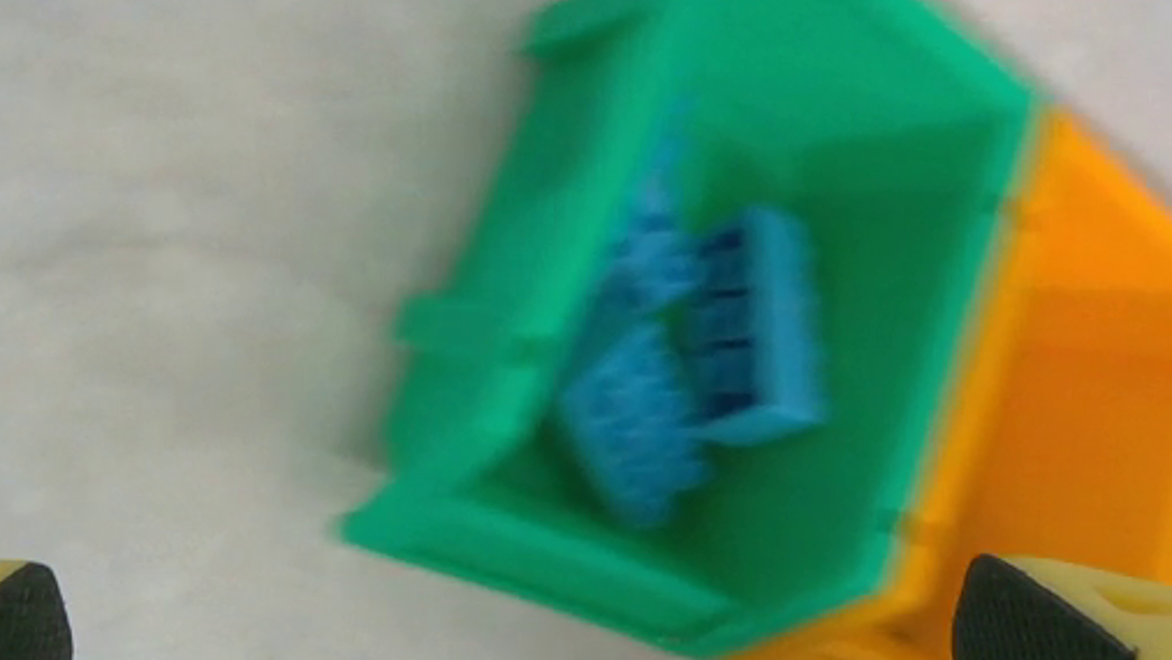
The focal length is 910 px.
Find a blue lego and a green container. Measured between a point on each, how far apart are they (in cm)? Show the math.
Blue lego: at (751, 313), depth ≈ 25.6 cm
Green container: at (828, 98), depth ≈ 27.0 cm
Offset in the image plane ≈ 6.9 cm
Depth offset = 27.0 - 25.6 = 1.4 cm
Distance = sqrt(offset in the image plane^2 + depth offset^2) = sqrt(6.9^2 + 1.4^2) = 7.0 cm
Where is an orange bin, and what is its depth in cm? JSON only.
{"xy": [1101, 434], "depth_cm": 31.5}
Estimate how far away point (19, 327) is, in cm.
21.3
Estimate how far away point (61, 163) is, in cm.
21.7
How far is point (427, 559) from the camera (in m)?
0.220
